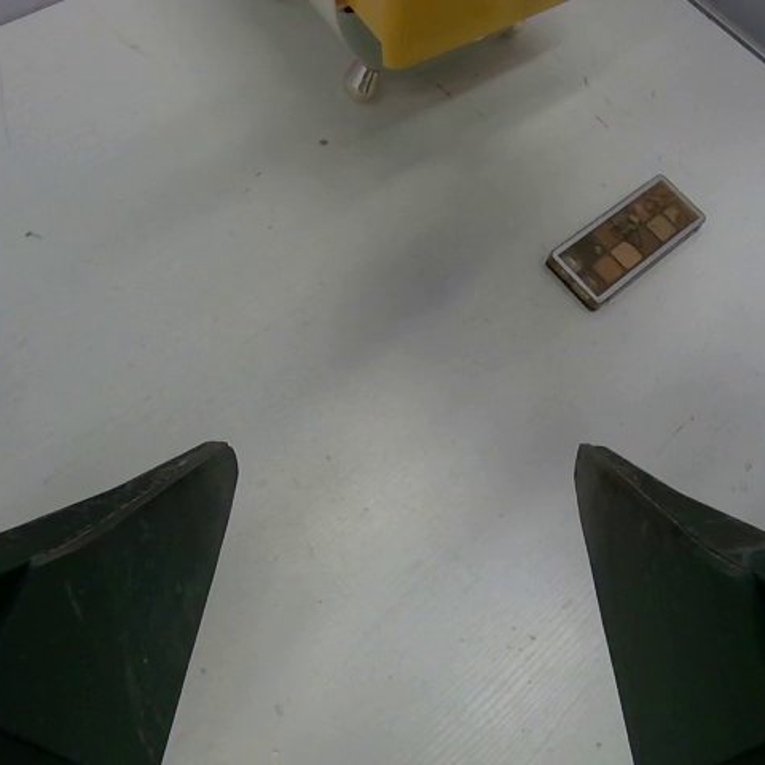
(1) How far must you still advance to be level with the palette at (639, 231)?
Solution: about 30.4 cm
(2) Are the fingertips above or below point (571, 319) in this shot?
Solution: below
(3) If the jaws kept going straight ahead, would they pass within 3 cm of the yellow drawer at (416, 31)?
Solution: yes
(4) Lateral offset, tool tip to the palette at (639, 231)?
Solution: right by 16.3 cm
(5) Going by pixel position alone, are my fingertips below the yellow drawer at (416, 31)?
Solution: yes
